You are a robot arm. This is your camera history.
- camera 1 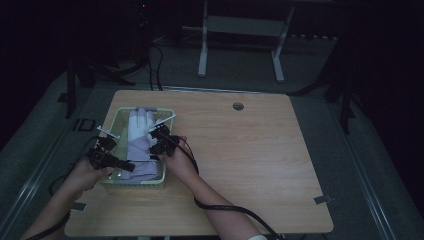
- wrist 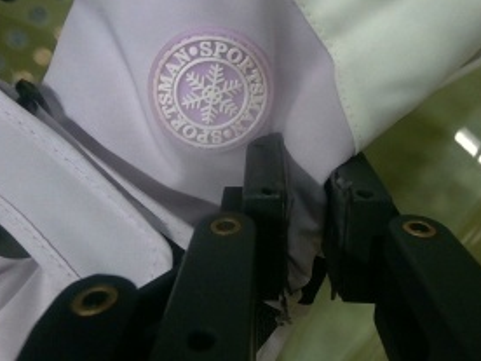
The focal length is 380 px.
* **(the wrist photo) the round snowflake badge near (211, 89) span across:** 0.03 m
